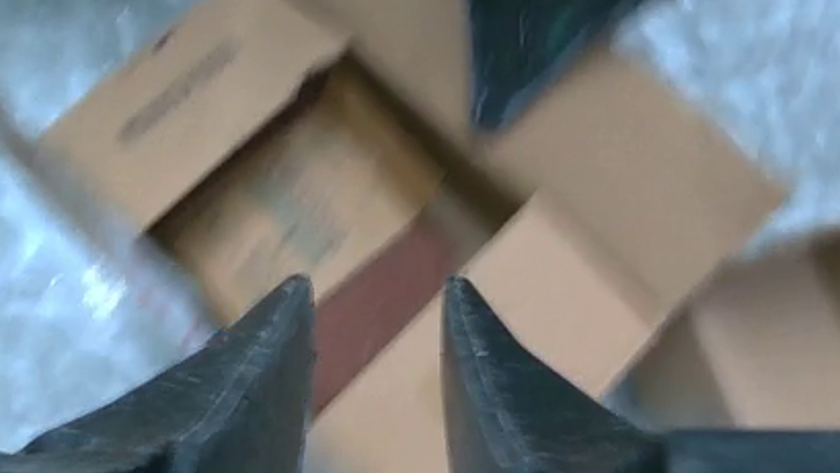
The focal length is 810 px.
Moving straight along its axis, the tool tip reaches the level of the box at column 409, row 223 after 15.6 cm.
